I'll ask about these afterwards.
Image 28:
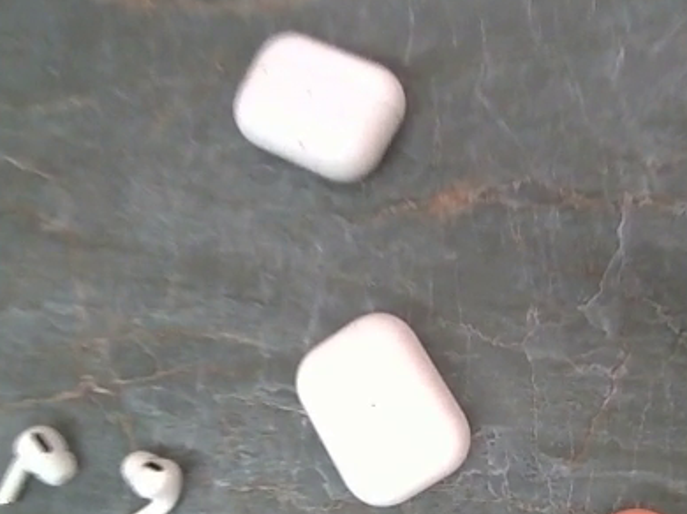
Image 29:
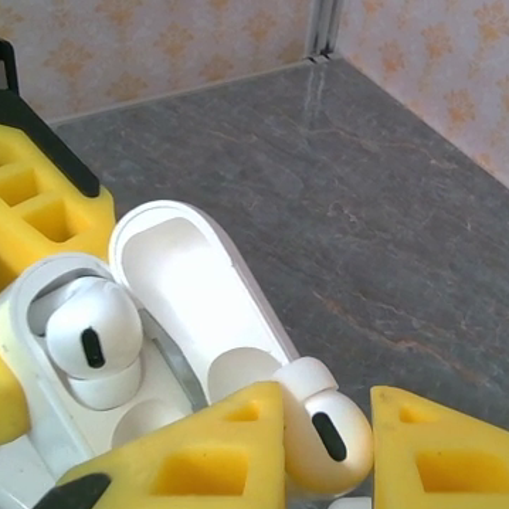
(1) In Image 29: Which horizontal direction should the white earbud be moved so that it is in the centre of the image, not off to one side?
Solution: Right.
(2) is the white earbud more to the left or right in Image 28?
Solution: Left.
